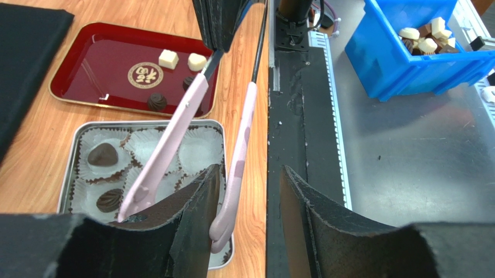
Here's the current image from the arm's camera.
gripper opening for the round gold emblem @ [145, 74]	5.6 cm
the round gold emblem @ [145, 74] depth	41.5 cm
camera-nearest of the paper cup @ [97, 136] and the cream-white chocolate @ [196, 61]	the paper cup
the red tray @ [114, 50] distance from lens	42.7 cm
